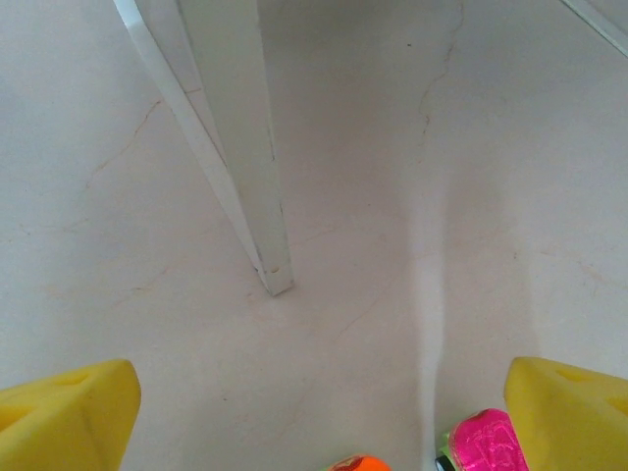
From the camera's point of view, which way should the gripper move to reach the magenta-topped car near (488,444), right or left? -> right
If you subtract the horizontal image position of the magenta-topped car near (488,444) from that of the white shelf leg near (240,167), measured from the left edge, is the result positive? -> no
